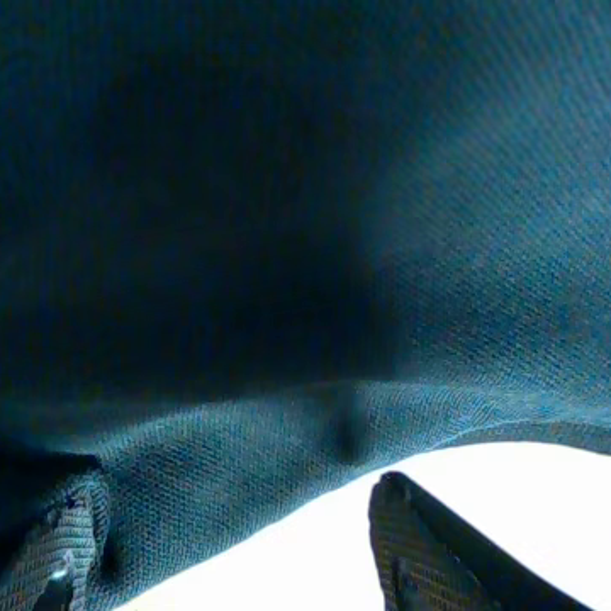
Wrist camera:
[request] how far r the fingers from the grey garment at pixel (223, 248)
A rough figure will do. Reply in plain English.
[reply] The straight-line distance between the gripper tips and the grey garment at pixel (223, 248) is 4cm.
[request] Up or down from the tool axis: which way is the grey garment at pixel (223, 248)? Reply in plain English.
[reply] In the end effector's frame, the vertical direction toward the grey garment at pixel (223, 248) is up.
